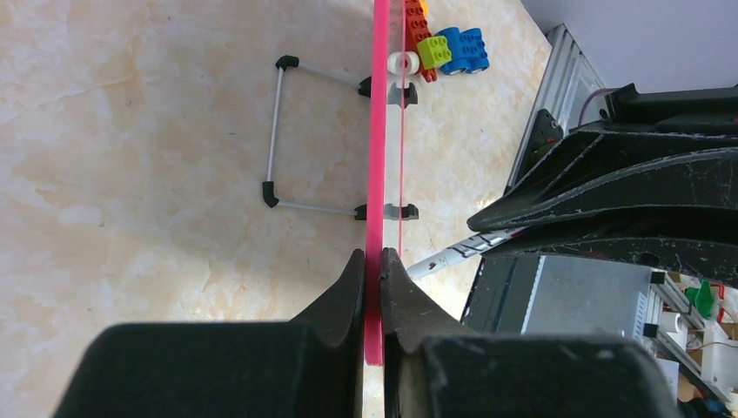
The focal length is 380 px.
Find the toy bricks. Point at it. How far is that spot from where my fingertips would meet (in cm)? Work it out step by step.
Where the fingertips would meet: pixel (375, 257), depth ≈ 14.9 cm
Toy bricks: pixel (444, 48), depth ≈ 46.4 cm
Ahead = object depth − fingertip depth = 46.4 − 14.9 = 31.5 cm
Right of the fingertips ≈ 8.5 cm
Down from the fingertips ≈ -21.8 cm
Total distance = √(ahead² + right² + down²) = √(31.5² + 8.5² + (-21.8)²) = 39.2 cm
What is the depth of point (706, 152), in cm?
12.6
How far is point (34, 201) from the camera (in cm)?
26.7
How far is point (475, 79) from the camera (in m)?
0.57
